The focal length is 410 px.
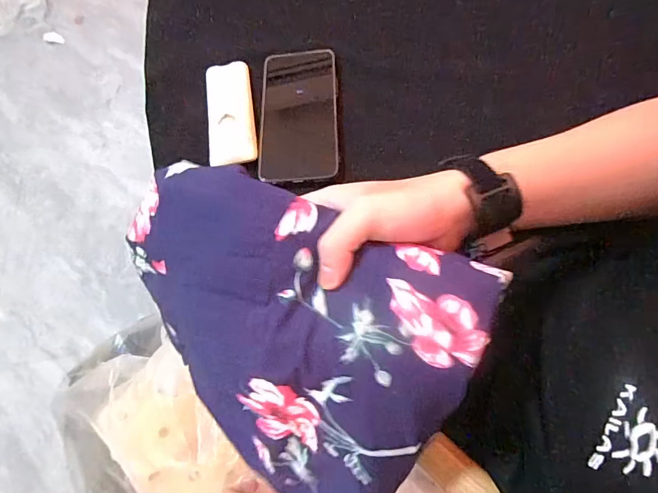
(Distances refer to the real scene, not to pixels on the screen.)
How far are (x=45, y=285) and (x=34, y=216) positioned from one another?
28.3 centimetres

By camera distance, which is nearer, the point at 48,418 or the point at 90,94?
the point at 48,418

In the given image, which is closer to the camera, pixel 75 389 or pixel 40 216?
pixel 75 389

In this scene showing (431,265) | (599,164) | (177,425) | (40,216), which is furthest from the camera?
(40,216)

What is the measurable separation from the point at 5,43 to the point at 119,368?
1.63m

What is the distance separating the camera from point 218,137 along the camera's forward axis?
1.305ft

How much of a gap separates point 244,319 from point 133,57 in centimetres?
161.7

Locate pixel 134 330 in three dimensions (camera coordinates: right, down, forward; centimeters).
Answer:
(-39.6, 17.2, 82.9)

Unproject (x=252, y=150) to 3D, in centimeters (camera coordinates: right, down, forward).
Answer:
(-7.3, -9.2, 39.0)

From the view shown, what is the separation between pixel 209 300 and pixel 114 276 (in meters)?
1.06

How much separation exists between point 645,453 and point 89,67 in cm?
181.4

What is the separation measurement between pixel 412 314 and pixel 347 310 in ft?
0.13

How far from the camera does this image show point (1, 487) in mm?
977

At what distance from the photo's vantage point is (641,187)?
11.49 inches

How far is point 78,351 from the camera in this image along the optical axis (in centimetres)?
111.0

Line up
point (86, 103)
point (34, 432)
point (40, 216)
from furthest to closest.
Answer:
point (86, 103) > point (40, 216) > point (34, 432)

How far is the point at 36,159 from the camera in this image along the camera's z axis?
1.40 meters

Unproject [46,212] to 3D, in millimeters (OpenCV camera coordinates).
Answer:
(-919, -109, 1320)

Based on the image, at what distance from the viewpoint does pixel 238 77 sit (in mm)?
432

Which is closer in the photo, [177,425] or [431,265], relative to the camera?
[431,265]

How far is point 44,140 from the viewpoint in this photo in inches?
56.15

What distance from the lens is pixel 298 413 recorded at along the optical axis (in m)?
0.29

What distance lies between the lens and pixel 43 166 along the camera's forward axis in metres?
1.38
